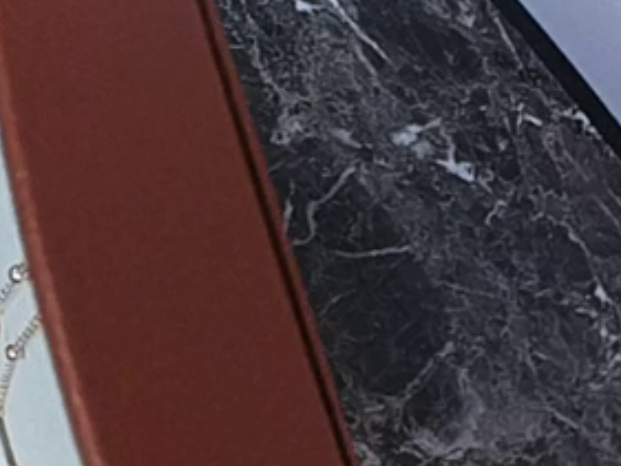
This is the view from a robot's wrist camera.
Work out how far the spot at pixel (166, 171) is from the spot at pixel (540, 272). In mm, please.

295 millimetres

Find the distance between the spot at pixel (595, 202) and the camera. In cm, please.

36.9 centimetres

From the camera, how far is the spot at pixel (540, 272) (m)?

0.346 metres

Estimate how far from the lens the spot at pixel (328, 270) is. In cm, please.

31.3 centimetres

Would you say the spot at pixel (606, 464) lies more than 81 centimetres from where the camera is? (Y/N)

N

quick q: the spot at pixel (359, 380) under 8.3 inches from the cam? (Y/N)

N

